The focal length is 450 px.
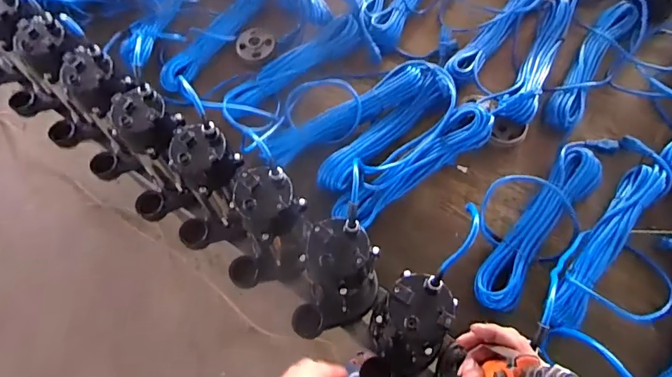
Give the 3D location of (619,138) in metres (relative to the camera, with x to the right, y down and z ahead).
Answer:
(0.588, -0.104, 0.931)

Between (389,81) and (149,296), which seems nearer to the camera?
(389,81)

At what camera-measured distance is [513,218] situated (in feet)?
2.83

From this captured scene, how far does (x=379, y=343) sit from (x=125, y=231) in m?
1.33

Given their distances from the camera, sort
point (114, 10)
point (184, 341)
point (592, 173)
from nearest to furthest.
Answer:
1. point (592, 173)
2. point (114, 10)
3. point (184, 341)

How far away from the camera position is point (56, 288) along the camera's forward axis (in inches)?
71.89

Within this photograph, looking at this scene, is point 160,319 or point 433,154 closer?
point 433,154

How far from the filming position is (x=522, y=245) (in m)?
0.80

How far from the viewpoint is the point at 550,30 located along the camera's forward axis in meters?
0.99

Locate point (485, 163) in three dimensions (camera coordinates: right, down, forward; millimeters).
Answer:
(298, -50, 897)

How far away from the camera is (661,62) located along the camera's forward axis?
1001 millimetres

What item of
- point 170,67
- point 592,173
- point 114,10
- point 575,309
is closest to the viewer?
point 575,309

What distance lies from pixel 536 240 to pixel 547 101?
0.31 m

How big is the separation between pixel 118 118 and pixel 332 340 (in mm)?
1007

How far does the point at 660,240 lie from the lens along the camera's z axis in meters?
0.82

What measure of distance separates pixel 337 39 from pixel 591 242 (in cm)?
65.3

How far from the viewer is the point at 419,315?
56.4 cm

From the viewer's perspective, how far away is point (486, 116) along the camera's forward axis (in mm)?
842

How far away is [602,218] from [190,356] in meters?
1.43

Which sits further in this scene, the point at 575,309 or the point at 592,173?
the point at 592,173

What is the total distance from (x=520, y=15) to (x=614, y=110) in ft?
0.93

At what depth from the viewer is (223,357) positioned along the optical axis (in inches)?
63.79

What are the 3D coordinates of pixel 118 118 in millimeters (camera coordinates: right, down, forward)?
(-343, -110, 710)
